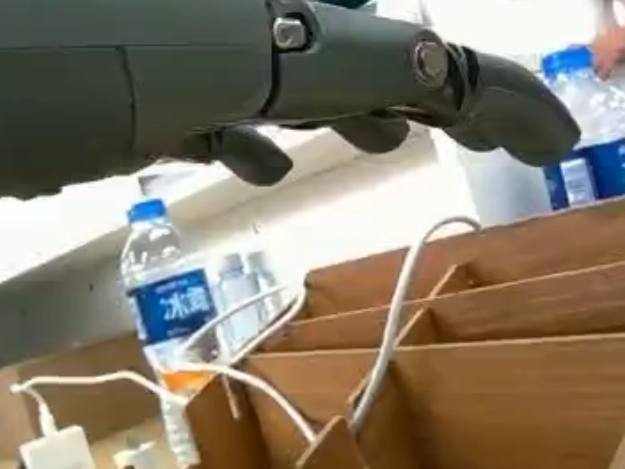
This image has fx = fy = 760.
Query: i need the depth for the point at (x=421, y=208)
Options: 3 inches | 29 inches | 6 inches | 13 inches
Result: 29 inches
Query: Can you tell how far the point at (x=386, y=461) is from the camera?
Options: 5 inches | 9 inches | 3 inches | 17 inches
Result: 9 inches
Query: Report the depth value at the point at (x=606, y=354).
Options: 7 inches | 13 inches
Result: 7 inches
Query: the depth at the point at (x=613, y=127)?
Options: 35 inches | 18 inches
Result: 18 inches
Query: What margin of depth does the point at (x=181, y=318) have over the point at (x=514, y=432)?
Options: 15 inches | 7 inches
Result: 15 inches
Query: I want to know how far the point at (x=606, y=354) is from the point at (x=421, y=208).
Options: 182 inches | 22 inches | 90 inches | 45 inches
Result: 22 inches
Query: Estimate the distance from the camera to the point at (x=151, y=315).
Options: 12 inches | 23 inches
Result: 23 inches
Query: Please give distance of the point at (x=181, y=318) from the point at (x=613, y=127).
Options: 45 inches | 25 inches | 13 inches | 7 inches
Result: 13 inches
